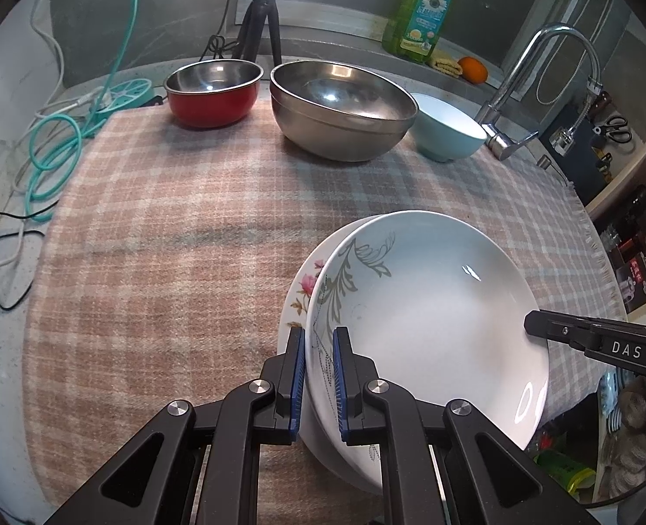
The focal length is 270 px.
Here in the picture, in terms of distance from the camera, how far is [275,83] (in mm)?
185

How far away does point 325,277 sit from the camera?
0.430ft

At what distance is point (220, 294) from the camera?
0.171m

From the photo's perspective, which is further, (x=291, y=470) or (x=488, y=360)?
(x=488, y=360)

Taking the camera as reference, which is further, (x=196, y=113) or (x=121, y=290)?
(x=196, y=113)

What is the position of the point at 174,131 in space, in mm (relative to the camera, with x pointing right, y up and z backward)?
(-164, 145, -238)

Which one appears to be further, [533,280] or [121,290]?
[533,280]

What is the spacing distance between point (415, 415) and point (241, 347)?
12.4 cm

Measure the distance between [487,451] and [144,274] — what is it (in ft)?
0.703

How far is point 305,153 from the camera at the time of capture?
9.85 inches

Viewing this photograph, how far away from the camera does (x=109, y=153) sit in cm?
20.6

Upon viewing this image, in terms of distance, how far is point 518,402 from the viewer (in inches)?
5.22

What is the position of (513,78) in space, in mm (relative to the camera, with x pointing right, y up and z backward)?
(303, 293, -265)

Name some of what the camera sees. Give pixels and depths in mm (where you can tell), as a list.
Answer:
- chrome faucet [513,80]: 268 mm
- red bowl [212,92]: 195 mm
- large steel bowl [341,106]
- orange [472,68]: 401 mm
- pink-flowered plate [302,290]: 156 mm
- tripod [260,20]

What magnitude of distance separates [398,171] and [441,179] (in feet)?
0.192

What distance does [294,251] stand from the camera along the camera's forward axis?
198mm

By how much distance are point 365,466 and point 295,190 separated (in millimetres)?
205

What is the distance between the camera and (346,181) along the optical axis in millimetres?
242
